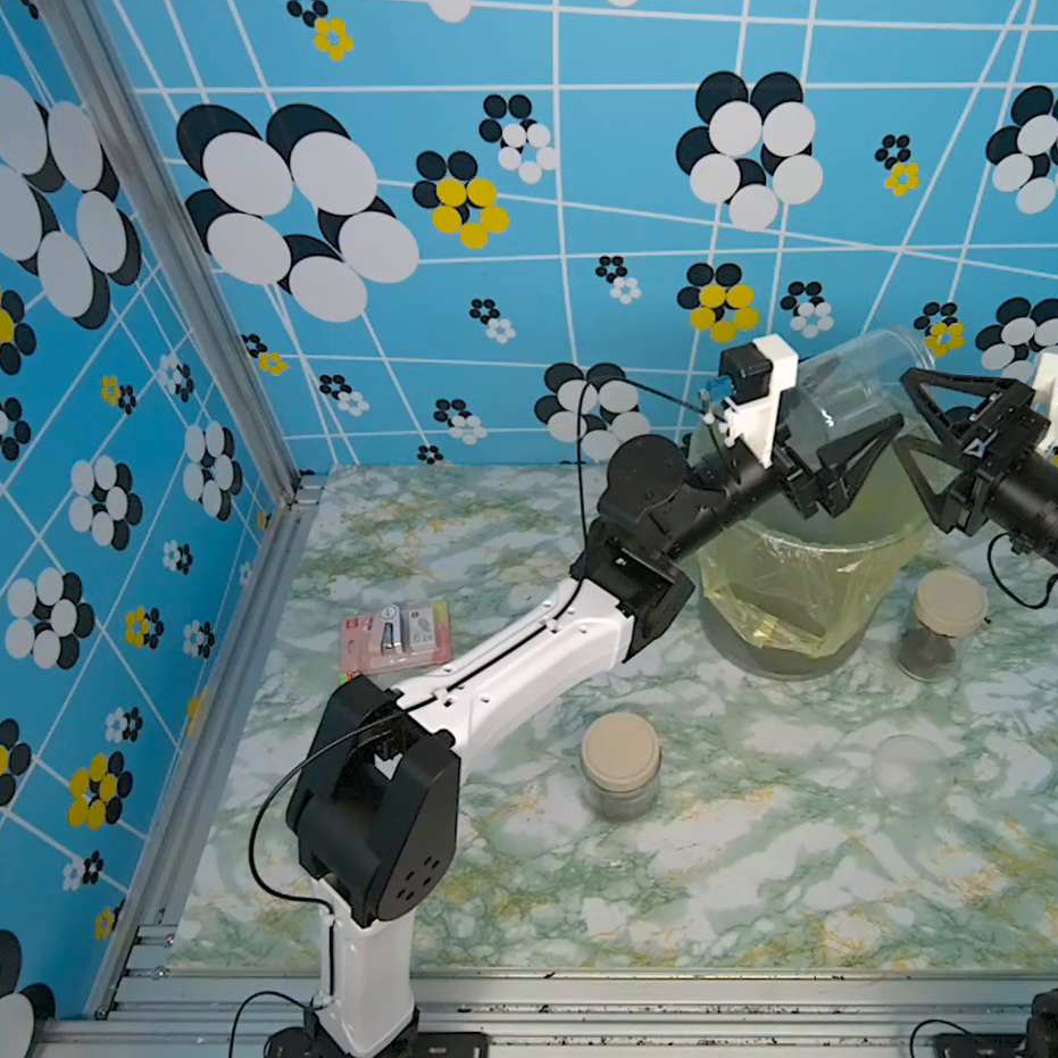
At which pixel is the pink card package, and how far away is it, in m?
(399, 636), 1.030 m
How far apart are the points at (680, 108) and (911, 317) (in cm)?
39.6
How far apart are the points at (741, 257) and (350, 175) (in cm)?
45.3
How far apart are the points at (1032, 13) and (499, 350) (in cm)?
68.1
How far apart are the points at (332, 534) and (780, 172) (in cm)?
74.8
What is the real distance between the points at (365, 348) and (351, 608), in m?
0.34
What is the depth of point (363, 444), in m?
1.23
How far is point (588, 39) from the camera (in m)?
0.82
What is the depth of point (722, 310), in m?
1.06
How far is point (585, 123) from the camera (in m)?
0.89
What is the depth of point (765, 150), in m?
0.91
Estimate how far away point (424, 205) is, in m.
0.95
